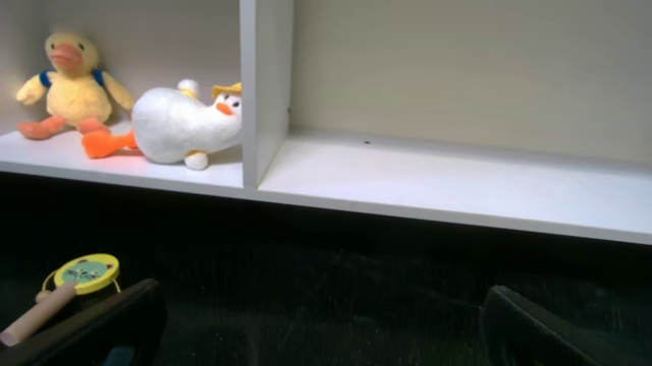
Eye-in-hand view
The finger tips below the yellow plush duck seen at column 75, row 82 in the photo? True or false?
True.
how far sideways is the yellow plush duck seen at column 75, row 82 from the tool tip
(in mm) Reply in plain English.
The left/right displacement of the yellow plush duck seen at column 75, row 82 relative to the tool tip is 309 mm to the left.
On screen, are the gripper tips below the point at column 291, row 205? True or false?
True.
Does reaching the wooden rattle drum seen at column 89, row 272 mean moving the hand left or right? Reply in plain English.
Relative to the gripper, the wooden rattle drum seen at column 89, row 272 is on the left.
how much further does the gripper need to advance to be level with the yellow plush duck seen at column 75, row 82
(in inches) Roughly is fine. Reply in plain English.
Moving straight along its axis, the tool tip reaches the level of the yellow plush duck seen at column 75, row 82 after 12 in.
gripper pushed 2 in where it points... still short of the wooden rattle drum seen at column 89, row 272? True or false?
True.
